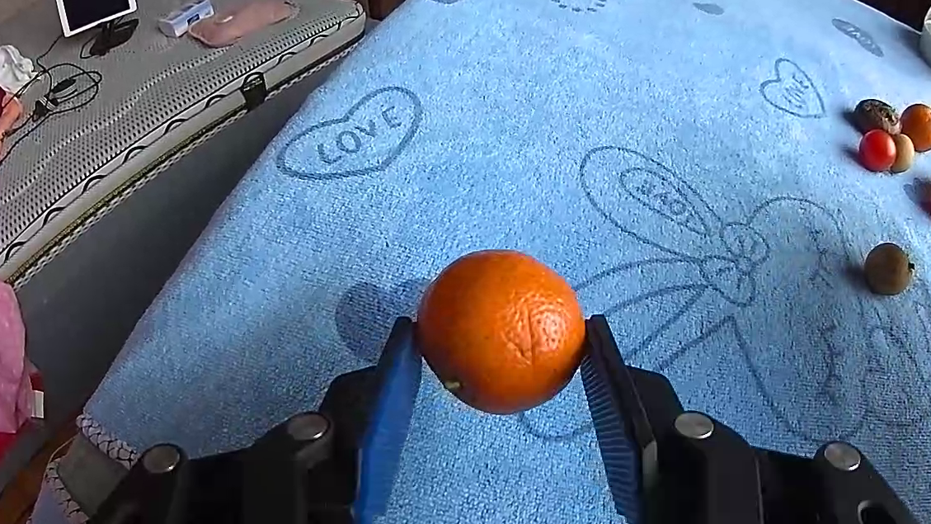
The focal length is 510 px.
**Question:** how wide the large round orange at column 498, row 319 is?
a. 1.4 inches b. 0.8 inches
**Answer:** a

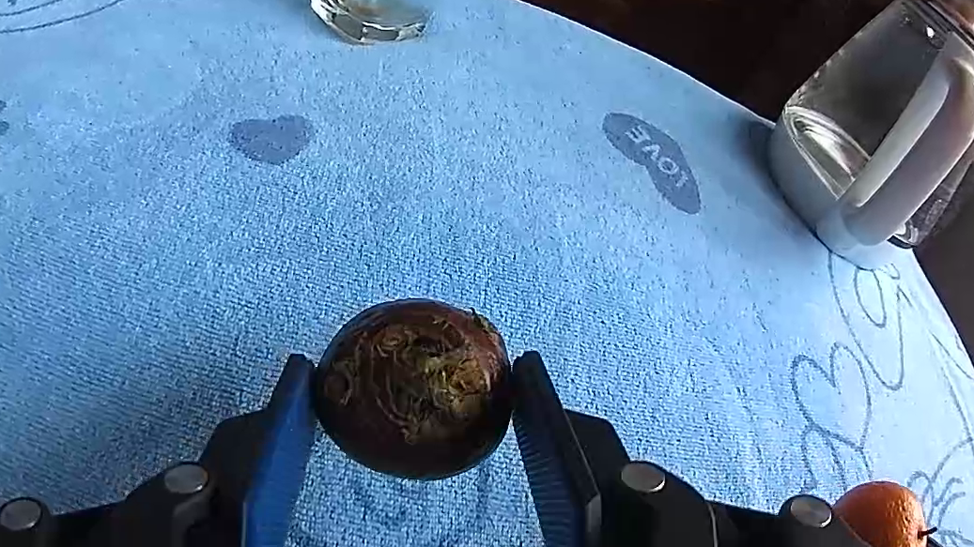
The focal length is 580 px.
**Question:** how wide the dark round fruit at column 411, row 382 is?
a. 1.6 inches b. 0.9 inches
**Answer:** a

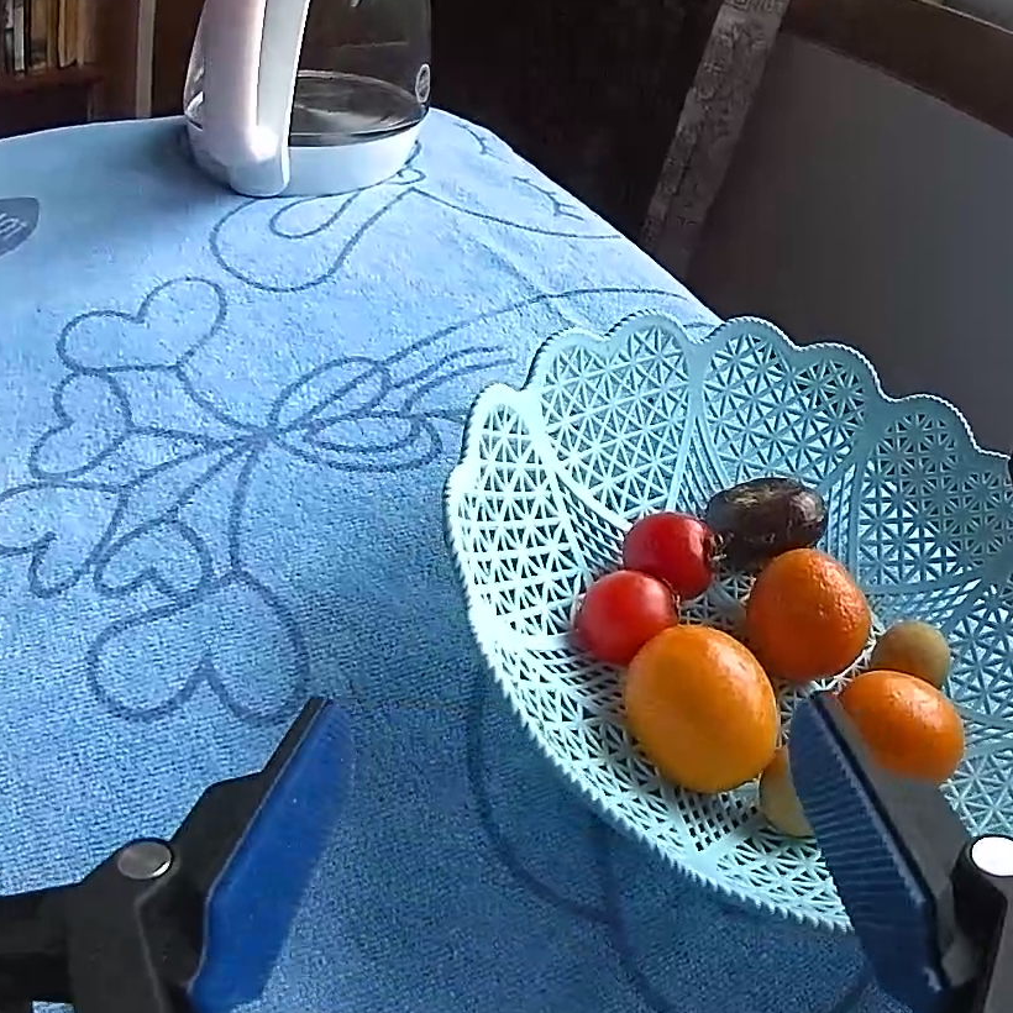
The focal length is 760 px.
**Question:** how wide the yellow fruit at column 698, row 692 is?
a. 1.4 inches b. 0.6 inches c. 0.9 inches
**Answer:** a

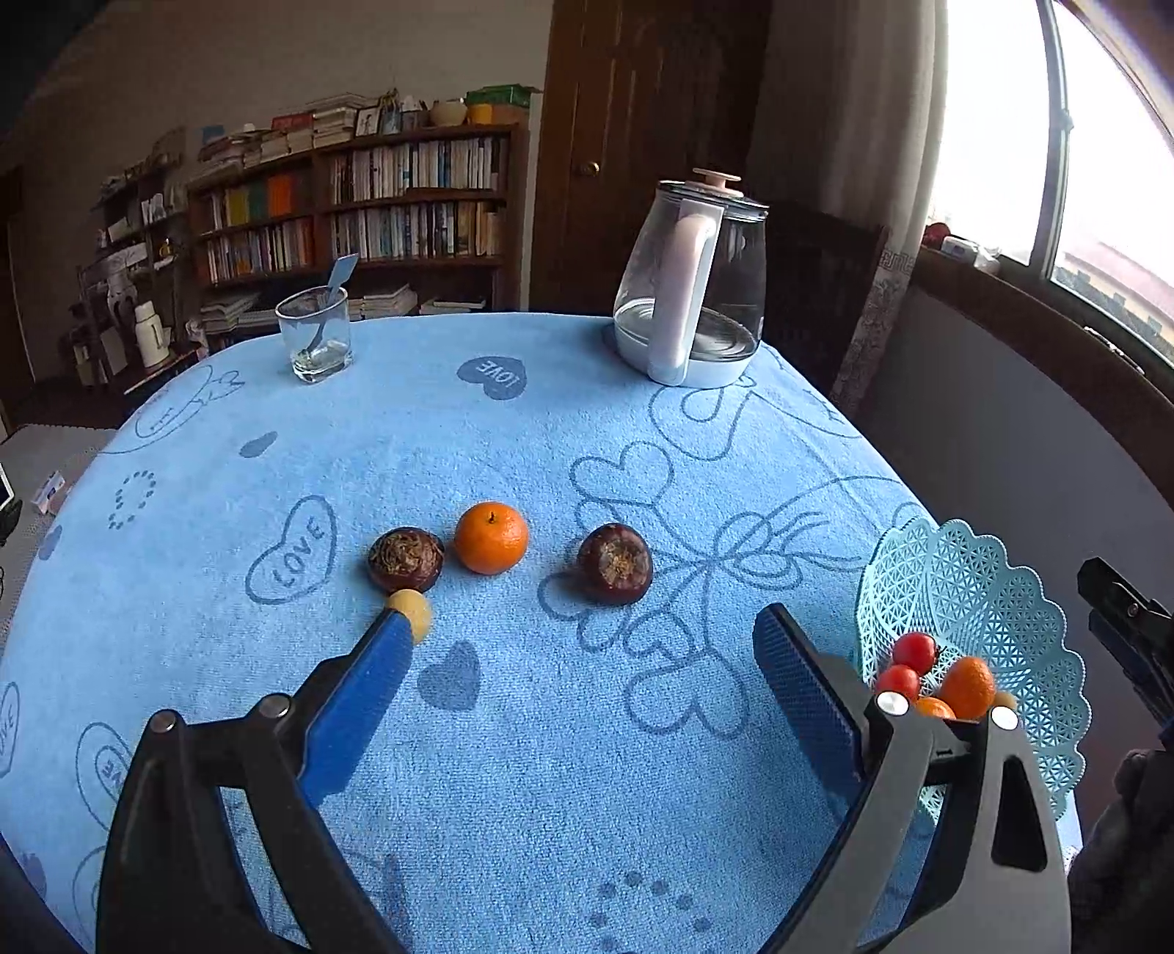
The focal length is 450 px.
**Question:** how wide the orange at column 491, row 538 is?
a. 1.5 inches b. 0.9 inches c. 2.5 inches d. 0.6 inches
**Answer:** a

